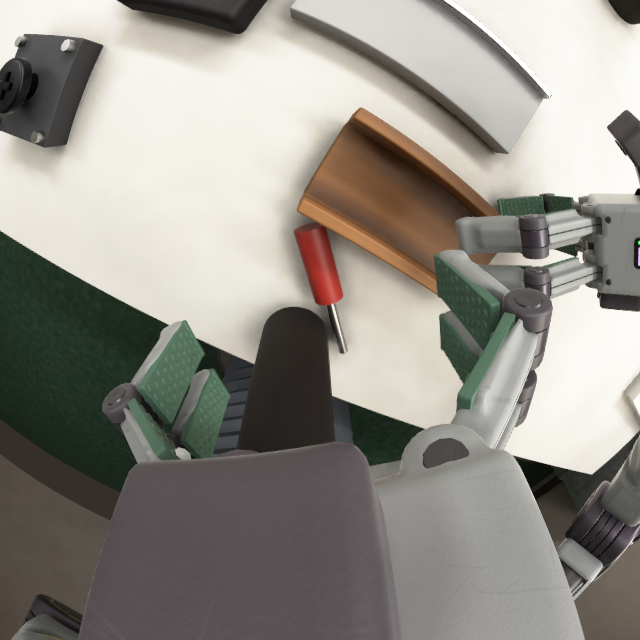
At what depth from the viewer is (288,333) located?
256 millimetres

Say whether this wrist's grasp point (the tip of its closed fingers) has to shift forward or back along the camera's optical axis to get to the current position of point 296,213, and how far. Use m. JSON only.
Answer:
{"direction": "forward", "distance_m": 0.116}

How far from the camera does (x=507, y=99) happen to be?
0.566ft

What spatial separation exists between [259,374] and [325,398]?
0.175 feet

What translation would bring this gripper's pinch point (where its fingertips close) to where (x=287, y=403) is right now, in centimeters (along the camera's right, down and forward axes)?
(-2.0, 4.7, 5.1)

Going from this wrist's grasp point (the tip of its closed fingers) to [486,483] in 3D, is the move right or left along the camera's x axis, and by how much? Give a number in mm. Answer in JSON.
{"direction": "right", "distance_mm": 26}

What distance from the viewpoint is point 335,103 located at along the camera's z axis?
202 mm

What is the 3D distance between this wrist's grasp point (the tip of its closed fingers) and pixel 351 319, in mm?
178

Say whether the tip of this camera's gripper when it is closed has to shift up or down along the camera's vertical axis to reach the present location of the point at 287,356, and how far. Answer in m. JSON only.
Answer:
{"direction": "down", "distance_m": 0.021}

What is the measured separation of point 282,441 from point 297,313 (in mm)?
145

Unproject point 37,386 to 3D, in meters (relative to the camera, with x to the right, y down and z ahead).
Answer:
(-2.206, 0.519, 1.569)

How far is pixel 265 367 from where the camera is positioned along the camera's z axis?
0.737 ft

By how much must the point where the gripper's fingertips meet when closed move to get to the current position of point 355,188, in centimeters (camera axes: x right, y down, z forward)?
(2.9, -11.0, 8.4)

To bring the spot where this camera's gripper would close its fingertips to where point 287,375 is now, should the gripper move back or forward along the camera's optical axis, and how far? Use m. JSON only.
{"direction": "forward", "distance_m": 0.074}

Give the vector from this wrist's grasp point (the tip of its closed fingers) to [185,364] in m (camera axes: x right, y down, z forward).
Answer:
(-0.057, 0.013, -0.016)

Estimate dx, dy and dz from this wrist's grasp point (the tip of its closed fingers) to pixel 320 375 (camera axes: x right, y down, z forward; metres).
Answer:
(0.001, 0.036, 0.090)

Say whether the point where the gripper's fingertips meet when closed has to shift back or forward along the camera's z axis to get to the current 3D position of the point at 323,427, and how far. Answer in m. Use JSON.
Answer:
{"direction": "forward", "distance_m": 0.048}

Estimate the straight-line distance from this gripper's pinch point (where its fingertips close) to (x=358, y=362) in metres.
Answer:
0.214

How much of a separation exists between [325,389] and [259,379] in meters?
0.049

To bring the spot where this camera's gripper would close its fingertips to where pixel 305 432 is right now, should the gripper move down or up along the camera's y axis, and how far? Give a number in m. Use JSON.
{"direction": "down", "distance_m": 0.061}
